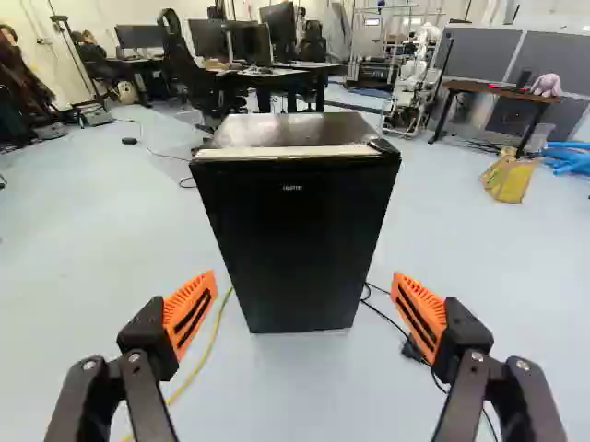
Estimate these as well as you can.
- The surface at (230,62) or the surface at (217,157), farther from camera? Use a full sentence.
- Looking at the surface at (230,62) and the surface at (217,157), the one further back is the surface at (230,62).
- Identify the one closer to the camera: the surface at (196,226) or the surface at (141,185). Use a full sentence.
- Of the surface at (196,226) and the surface at (141,185), the shallower in depth is the surface at (196,226).
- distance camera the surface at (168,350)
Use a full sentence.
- In this image, the depth of the surface at (168,350) is roughly 12 centimeters.
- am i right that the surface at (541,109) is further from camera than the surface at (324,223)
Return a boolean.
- true
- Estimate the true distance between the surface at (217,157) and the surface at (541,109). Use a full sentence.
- The 3D distance between the surface at (217,157) and the surface at (541,109) comes to 319 centimeters.
